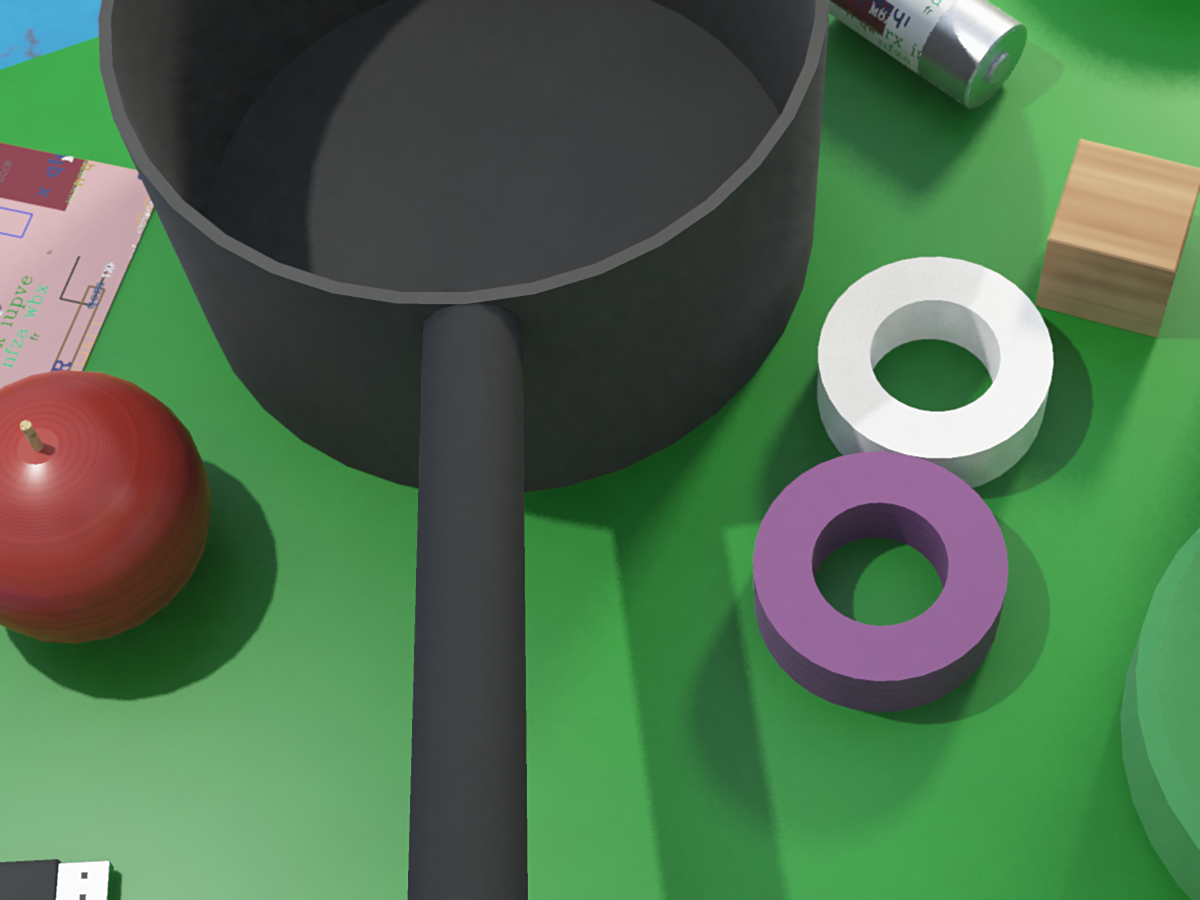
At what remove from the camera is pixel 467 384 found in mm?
494

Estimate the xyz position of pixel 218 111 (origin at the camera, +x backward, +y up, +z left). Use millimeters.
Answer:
(-634, 90, 102)

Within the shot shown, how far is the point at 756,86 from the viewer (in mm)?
642

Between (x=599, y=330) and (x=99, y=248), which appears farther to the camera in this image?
(x=99, y=248)

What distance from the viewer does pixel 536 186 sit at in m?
0.63

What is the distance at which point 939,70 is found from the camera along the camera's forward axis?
62.6 centimetres

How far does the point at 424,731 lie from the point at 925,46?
268 millimetres

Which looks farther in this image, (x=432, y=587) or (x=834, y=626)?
(x=834, y=626)

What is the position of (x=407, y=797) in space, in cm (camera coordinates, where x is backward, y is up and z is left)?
(-55.7, -8.2, 4.5)

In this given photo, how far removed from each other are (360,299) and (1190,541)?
196mm

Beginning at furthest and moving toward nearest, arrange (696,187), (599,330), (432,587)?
(696,187) → (599,330) → (432,587)

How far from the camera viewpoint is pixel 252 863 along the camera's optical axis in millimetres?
552

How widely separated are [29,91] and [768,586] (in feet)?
0.86

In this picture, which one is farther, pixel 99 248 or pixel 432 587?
pixel 99 248

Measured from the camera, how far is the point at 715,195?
1.697 feet

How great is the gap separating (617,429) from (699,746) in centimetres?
7.9

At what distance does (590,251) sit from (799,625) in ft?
0.41

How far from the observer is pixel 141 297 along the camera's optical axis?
62.8cm

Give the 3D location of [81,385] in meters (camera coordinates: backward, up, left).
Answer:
(-0.552, 0.015, 0.121)

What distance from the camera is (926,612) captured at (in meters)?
0.55

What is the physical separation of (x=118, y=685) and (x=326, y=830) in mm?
65

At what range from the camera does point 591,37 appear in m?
0.65

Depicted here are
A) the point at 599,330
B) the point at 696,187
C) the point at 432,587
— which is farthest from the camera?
the point at 696,187
